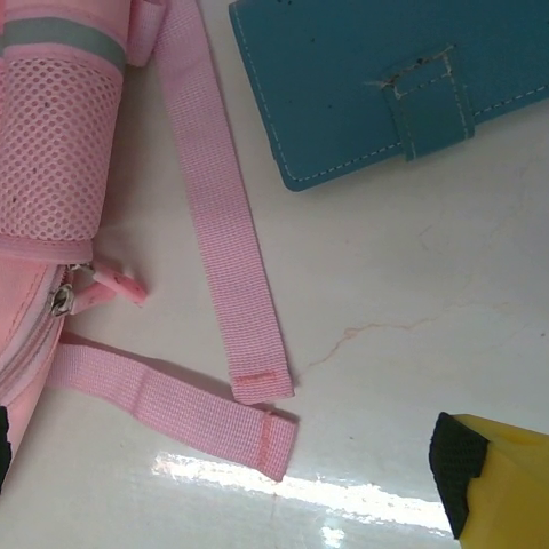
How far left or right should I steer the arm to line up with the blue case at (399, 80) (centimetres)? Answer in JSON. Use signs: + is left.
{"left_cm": -5.9}
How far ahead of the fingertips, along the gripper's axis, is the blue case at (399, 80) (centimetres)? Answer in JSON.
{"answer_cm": 9.3}
